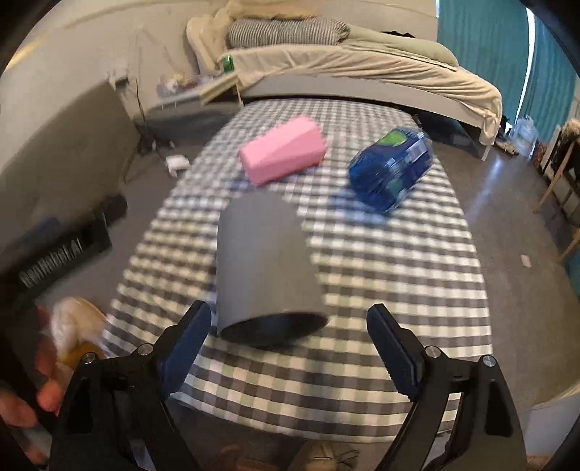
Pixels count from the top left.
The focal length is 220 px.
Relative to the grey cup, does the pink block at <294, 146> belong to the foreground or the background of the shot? The background
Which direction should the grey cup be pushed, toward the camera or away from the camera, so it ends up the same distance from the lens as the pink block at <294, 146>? Away from the camera
